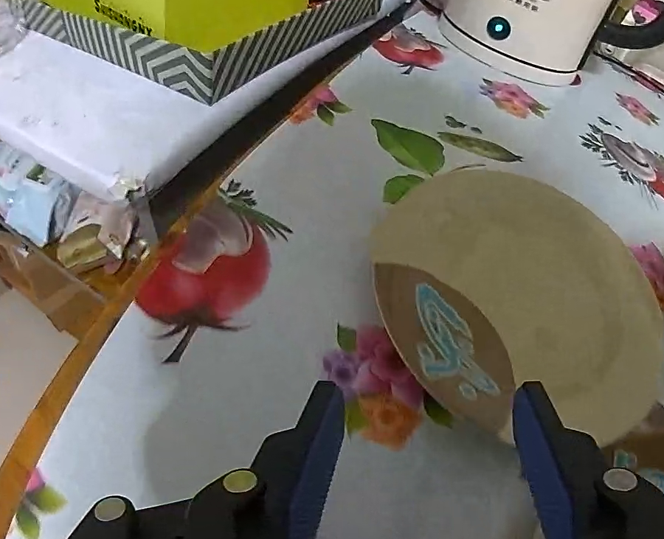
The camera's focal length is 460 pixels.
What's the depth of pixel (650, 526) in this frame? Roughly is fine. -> I'd estimate 0.05 metres.
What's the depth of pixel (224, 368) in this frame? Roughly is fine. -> I'd estimate 0.17 metres.
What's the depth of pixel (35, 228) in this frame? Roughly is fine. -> I'd estimate 0.47 metres.
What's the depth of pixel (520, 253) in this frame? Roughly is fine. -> I'd estimate 0.21 metres.
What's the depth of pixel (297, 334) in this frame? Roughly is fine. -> I'd estimate 0.18 metres.
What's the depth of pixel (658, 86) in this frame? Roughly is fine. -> I'd estimate 0.42 metres.
